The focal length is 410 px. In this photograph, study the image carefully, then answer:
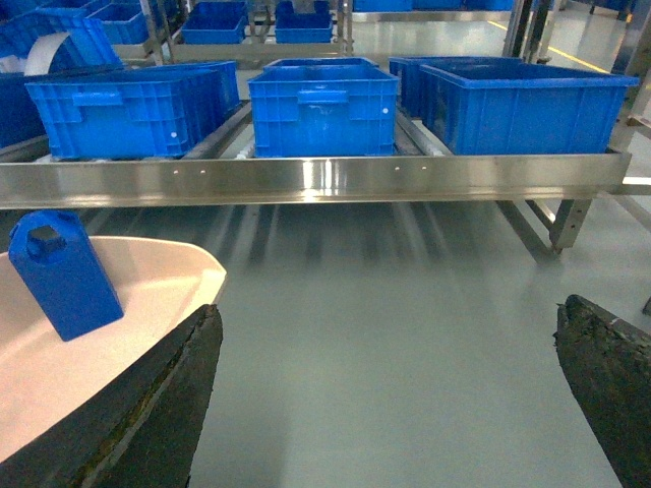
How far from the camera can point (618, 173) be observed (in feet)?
3.06

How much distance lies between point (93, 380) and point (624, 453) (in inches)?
11.66

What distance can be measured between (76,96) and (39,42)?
0.42m

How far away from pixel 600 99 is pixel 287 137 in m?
0.70

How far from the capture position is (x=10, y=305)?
0.990 feet

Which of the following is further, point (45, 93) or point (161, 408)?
point (45, 93)

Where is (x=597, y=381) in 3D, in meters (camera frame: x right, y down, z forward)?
(0.056, 0.028, 0.085)

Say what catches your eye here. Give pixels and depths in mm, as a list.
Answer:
- tray (142, 295): 318 mm

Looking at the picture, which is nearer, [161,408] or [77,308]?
[161,408]

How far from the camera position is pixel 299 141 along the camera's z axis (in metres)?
0.95

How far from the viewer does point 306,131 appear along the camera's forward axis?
936 millimetres

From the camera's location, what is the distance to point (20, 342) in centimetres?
30.4

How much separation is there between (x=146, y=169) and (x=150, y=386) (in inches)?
36.54

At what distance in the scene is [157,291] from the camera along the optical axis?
1.058 ft

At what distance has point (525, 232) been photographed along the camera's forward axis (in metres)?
1.41

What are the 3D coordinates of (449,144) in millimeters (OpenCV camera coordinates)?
(290, -265, 1013)

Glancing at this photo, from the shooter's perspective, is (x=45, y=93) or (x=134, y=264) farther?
(x=45, y=93)

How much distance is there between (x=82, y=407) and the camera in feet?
0.24
